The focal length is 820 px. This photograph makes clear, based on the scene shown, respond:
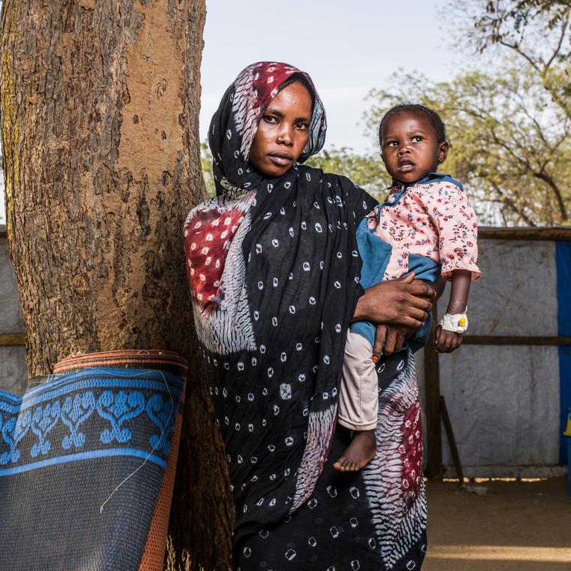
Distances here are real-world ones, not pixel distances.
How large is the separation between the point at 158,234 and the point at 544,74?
690 inches

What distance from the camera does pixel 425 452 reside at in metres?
7.42

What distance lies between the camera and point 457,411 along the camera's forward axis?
24.6 ft

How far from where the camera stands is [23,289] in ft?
8.80

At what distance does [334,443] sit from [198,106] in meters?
1.36

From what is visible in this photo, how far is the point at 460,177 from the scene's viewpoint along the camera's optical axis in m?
24.2

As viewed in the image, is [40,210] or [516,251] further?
[516,251]

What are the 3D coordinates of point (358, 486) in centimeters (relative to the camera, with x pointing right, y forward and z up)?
(18, 208, -50)

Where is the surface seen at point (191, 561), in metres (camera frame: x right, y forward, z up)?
(-0.30, 2.66, -0.89)

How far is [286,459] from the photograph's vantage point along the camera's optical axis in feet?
6.61

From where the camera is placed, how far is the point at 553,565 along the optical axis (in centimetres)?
495

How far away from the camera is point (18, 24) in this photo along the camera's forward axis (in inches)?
103

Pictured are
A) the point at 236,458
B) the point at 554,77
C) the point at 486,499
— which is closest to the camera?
the point at 236,458

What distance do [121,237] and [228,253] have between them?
0.67m

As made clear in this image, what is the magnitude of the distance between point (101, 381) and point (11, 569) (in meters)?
0.54

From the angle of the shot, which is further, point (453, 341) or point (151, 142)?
point (151, 142)

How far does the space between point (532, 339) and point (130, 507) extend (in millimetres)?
6020

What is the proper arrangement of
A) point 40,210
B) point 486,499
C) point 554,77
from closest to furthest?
point 40,210
point 486,499
point 554,77

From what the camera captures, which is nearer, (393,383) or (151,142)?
(393,383)

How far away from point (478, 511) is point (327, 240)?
5.00 m

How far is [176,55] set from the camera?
2.72 m

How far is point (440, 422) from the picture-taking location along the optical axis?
7.40 m

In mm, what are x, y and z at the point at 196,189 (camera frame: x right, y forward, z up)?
(-300, 2745, 322)
